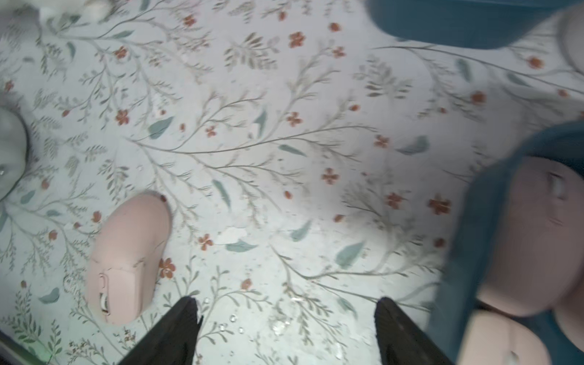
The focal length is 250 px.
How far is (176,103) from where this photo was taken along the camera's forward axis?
0.262m

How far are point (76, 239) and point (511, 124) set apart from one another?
17.14 inches

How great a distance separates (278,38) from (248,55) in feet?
0.117

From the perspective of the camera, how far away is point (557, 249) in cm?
16.5

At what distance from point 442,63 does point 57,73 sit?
43.5 centimetres

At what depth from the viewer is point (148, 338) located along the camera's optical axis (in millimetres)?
72

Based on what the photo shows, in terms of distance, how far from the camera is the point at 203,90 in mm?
259

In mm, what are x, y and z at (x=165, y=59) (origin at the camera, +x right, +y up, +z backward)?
(-144, 131, -271)

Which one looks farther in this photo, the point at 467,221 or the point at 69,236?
the point at 69,236

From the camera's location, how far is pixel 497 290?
176mm

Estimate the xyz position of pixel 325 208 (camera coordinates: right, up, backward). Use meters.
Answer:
(0.031, -0.022, -0.225)

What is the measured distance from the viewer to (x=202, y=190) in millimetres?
245

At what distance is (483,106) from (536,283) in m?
0.134

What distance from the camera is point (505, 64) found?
217 mm

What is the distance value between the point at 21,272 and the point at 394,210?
1.309ft

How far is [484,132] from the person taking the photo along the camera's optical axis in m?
0.214

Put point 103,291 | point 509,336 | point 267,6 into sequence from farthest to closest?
point 267,6 → point 103,291 → point 509,336

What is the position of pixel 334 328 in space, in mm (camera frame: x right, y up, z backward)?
(35, -115, -212)

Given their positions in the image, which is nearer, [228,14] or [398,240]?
[398,240]

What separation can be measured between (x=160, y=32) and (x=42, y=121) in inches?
6.96

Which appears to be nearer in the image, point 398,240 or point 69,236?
point 398,240

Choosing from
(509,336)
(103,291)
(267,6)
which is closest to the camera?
(509,336)

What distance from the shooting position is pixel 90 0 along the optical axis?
0.872 ft
